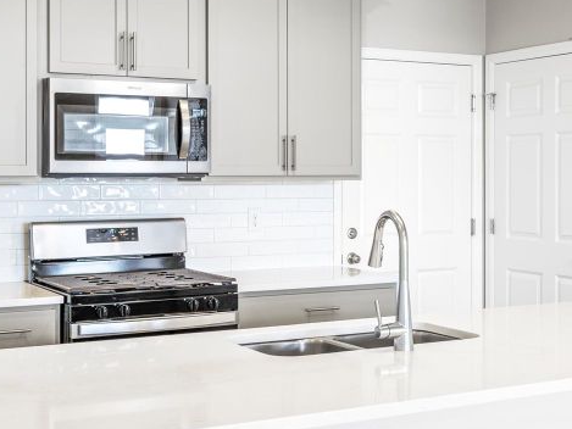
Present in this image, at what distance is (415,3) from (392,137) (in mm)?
749

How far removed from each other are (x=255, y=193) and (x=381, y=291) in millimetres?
809

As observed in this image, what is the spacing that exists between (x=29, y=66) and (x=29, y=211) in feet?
2.31

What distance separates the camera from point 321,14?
447 cm

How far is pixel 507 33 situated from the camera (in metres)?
5.20

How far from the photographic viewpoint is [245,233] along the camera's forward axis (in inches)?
187

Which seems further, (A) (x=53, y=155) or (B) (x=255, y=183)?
(B) (x=255, y=183)

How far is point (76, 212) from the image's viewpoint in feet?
14.2

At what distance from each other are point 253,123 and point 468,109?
5.10 ft

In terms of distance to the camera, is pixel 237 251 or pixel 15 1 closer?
pixel 15 1

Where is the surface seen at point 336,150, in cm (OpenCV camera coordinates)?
(24, -31, 454)

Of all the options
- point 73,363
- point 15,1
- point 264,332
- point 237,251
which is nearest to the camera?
point 73,363

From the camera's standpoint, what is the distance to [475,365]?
7.79 feet

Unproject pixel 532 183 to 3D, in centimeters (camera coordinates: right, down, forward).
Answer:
(132, -17, 507)

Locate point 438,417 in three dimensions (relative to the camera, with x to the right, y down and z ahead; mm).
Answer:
(372, 494, 2329)

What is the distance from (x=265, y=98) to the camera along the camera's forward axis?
436cm

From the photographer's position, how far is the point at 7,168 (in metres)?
3.84

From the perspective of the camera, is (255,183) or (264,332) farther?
(255,183)

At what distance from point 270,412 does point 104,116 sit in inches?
92.1

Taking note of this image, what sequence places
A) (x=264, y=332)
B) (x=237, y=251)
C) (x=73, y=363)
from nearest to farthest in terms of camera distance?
1. (x=73, y=363)
2. (x=264, y=332)
3. (x=237, y=251)

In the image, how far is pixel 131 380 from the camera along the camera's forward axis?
85.6 inches

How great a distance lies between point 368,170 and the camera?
5035 millimetres

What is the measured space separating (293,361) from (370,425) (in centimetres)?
27
